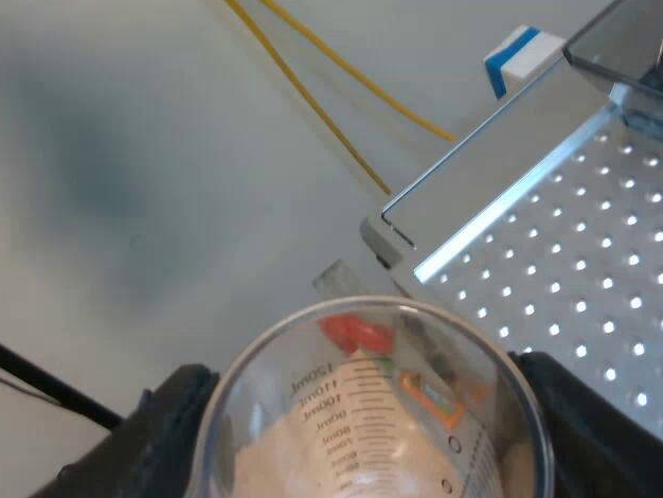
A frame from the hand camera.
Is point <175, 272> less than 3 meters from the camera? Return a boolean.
True
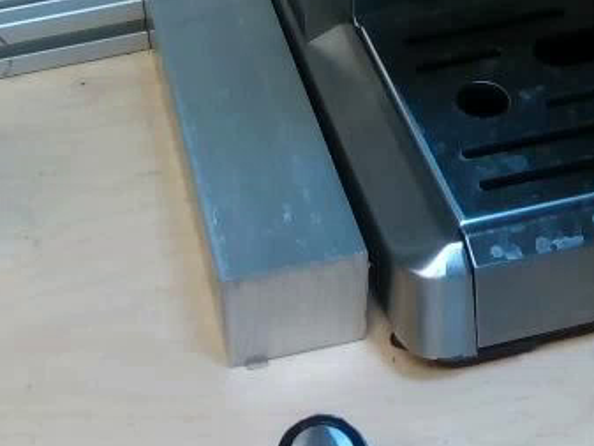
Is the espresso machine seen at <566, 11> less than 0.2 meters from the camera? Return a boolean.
False
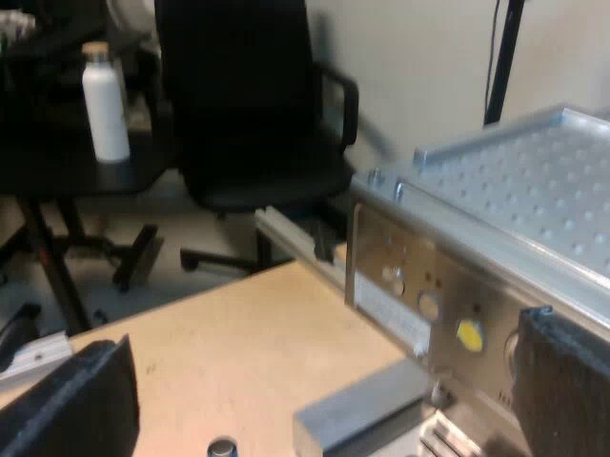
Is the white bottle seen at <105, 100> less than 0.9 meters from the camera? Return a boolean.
False
